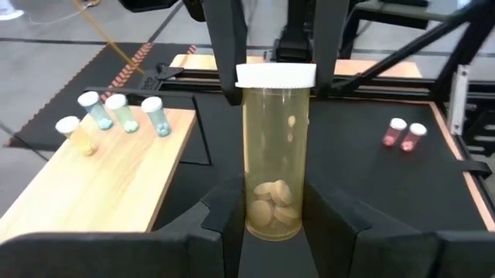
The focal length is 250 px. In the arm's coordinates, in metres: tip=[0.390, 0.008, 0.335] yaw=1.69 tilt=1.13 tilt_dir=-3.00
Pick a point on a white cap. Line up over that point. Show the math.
White cap: pixel (268, 76)
Going straight down, the gripper lands at: (272, 184)
Gap right in the image ≈ -0.003 m
Gap up in the image ≈ 0.004 m
Image right, in the arm's axes = (cos(yaw), sin(yaw)) = (cos(1.69), sin(1.69)) = (-0.119, 0.993)
Image up, in the arm's axes = (-sin(yaw), cos(yaw)) = (-0.993, -0.119)
Move = gap right × image right + gap up × image up = -0.003 × (-0.119, 0.993) + 0.004 × (-0.993, -0.119) = (-0.004, -0.003) m
New position = tip + move = (0.390, 0.008) + (-0.004, -0.003) = (0.386, 0.005) m
Length of the move = √((-0.004)² + (-0.003)²) = 0.005 m
Already lined up (within 0.02 m)? 0.005 < 0.02, so yes
